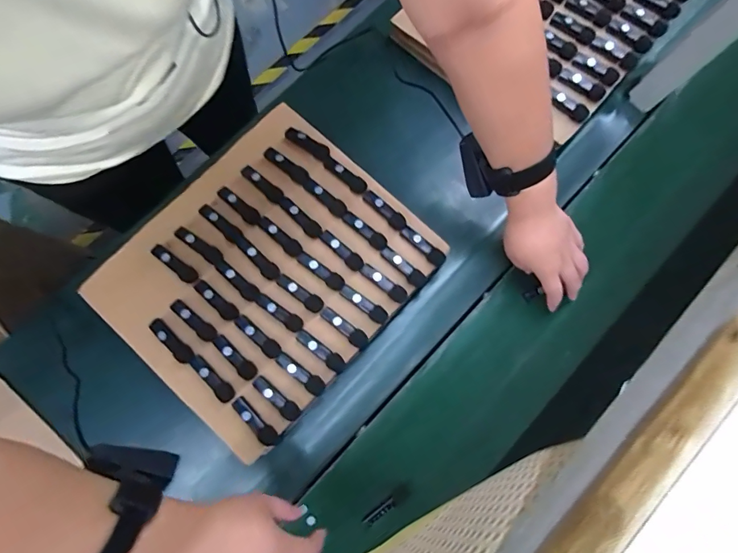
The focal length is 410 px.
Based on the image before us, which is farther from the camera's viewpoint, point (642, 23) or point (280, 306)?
point (642, 23)

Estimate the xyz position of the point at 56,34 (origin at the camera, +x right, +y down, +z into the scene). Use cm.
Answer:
(-18.5, -14.4, 25.4)

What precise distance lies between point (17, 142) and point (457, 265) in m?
0.516

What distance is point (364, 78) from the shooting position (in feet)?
2.024

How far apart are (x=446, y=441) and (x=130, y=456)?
1.241 feet

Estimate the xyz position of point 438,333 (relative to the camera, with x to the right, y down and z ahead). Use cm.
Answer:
(9.7, 7.9, 57.0)

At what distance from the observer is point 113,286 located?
0.502 meters

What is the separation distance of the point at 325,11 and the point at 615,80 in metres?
1.266

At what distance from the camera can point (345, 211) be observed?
0.519 meters

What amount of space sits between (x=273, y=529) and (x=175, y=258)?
32.2 centimetres

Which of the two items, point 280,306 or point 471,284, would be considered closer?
point 280,306

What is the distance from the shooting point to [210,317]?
1.621 ft

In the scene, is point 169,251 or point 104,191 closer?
point 169,251

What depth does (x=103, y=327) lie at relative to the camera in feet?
1.925

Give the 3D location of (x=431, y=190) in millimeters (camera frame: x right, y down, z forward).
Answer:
(93, -127, 608)

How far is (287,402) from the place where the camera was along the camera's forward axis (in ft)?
1.553

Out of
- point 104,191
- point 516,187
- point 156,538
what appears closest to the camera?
point 156,538

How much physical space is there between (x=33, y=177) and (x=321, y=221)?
34.5cm

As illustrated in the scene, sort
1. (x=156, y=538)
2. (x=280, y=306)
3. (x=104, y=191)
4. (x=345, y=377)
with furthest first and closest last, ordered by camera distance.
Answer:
(x=104, y=191)
(x=345, y=377)
(x=280, y=306)
(x=156, y=538)

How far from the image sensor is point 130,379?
54.0 cm

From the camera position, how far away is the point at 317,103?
62.8cm

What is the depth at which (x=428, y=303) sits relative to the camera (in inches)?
23.08

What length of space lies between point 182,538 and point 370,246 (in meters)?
0.342
